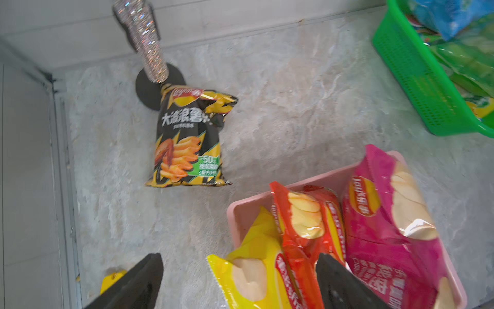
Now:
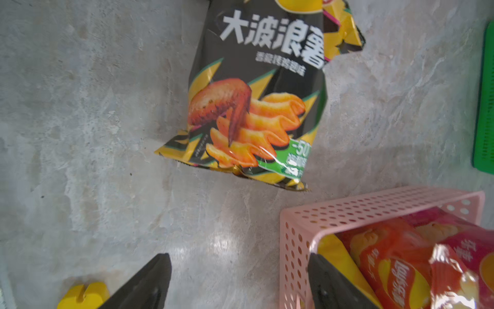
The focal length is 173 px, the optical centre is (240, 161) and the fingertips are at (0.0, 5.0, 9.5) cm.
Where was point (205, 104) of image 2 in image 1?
[158, 153]
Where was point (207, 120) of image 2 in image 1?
[159, 160]
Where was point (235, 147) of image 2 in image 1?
[172, 168]
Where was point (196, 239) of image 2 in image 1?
[178, 237]
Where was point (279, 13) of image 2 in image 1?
[179, 108]
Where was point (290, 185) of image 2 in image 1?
[209, 181]
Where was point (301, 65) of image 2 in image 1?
[191, 123]
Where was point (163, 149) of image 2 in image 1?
[146, 182]
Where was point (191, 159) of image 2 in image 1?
[157, 182]
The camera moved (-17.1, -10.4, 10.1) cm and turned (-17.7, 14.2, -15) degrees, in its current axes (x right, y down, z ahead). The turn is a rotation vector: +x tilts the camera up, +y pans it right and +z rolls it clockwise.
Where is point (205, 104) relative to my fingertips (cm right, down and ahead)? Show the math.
Same point in image 1: (158, 153)
Lens distortion: small
Without the rotation = (158, 153) rotated by (17.7, -14.2, 15) degrees = (100, 56)
Disparity in x = 100 - 205 = -105 px
Pixels from centre = 100 - 240 = -140 px
Depth = (focal length · move right - pixels from centre · move ahead) / disparity = (173 · (-17.1) - (-140) · 10.1) / (-105) = (-2958.3 - (-1414)) / (-105) = -1544.3 / (-105) = 14.7 cm
Right of the camera ≈ -3.0 cm
Down from the camera ≈ -4.6 cm
From the fingertips = (right, down, depth) - fingertips = (-3.0, -4.6, 14.7) - (0.0, 5.0, 9.5) = (-3.0, -9.6, 5.2) cm
Between the fingers? no
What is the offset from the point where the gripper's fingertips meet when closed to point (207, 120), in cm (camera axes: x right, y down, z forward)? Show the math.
Same point in image 1: (159, 160)
Lens distortion: small
Without the rotation = (159, 160) rotated by (17.7, -14.2, 15) degrees = (101, 66)
Disparity in x = 101 - 207 = -106 px
Pixels from centre = 101 - 240 = -139 px
Depth = (focal length · move right - pixels from centre · move ahead) / disparity = (173 · (-17.1) - (-139) · 10.1) / (-106) = (-2958.3 - (-1403.9)) / (-106) = -1554.4 / (-106) = 14.7 cm
Right of the camera ≈ -2.7 cm
Down from the camera ≈ -3.3 cm
From the fingertips = (right, down, depth) - fingertips = (-2.7, -3.3, 14.7) - (0.0, 5.0, 9.5) = (-2.7, -8.3, 5.2) cm
Between the fingers? no
